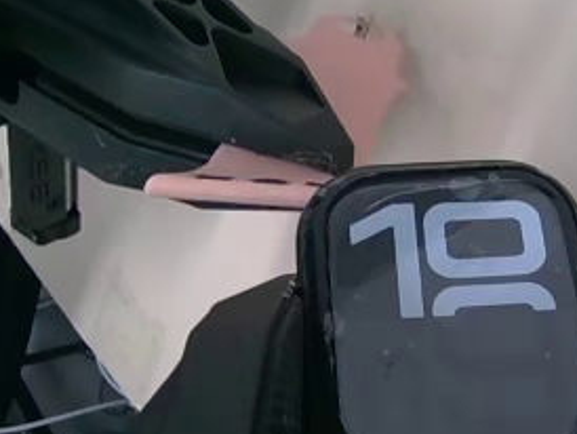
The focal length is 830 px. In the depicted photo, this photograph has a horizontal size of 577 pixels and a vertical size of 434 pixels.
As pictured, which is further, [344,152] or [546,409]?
[344,152]

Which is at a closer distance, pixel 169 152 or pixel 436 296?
pixel 436 296

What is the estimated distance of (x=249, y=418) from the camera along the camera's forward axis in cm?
6.9

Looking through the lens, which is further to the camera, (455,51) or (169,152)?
(455,51)

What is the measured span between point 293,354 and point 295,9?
0.182m

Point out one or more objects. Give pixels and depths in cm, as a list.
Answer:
- watch (460, 329): 9.2 cm

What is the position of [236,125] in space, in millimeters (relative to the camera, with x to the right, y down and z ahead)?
(-7, -13, 122)

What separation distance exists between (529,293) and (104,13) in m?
0.075

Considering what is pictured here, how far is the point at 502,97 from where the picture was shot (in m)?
0.188

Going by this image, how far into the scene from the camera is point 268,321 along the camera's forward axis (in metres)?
0.085

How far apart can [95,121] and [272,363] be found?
0.069 metres

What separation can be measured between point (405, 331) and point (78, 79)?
0.068 meters

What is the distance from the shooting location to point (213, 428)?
0.068 metres

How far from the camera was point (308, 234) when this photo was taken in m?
0.099

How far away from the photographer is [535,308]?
3.63 inches

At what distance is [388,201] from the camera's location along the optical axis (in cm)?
9.9

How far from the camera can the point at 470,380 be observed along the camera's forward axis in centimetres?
9.0

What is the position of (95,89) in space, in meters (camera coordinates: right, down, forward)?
(-0.029, -0.019, 0.130)
